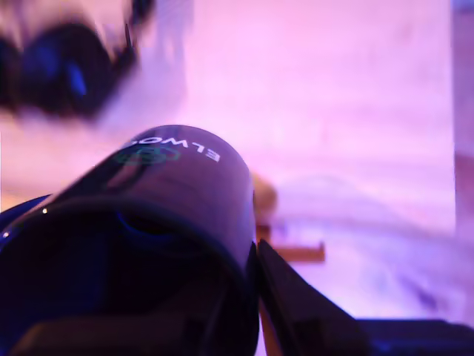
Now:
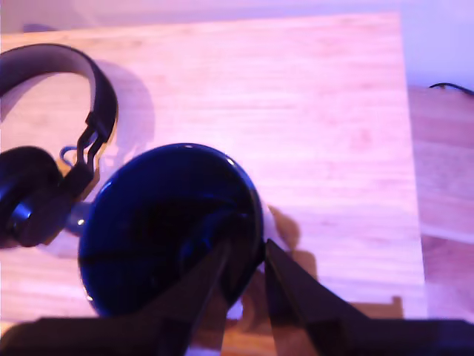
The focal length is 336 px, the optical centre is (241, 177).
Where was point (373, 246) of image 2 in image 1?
[407, 126]
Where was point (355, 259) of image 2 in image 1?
[389, 137]
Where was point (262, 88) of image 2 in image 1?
out of view
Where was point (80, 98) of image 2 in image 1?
out of view
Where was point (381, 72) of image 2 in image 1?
out of view
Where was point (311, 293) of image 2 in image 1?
on the gripper
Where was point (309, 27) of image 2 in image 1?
out of view
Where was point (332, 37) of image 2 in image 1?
out of view
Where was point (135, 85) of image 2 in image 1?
out of view
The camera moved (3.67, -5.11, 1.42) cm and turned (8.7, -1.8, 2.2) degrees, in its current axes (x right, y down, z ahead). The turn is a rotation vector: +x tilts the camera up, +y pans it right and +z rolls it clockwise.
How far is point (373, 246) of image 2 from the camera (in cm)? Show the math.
In image 1: (407, 126)
Lens distortion: small
Without the rotation = (407, 126) rotated by (-8.7, 1.8, -2.2) degrees = (417, 170)
Shift in y = 170 − 246 = -76 px
Pixels from centre = 170 − 177 = -7 px
Depth = (focal length × move down − pixels from centre × move ahead) ÷ shift = (336 × (-5.11) − (-7) × 1.42) ÷ (-76) = (-1716.96 − (-9.94)) ÷ (-76) = -1707.02 ÷ (-76) = 22.5 cm
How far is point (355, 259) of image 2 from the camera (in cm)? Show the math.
In image 1: (389, 137)
Lens distortion: small
Without the rotation = (389, 137) rotated by (-8.7, 1.8, -2.2) degrees = (400, 182)
Shift in y = 182 − 259 = -77 px
Pixels from centre = 182 − 177 = 5 px
Depth = (focal length × move down − pixels from centre × move ahead) ÷ shift = (336 × (-5.11) − 5 × 1.42) ÷ (-77) = (-1716.96 − 7.1) ÷ (-77) = -1724.06 ÷ (-77) = 22.4 cm
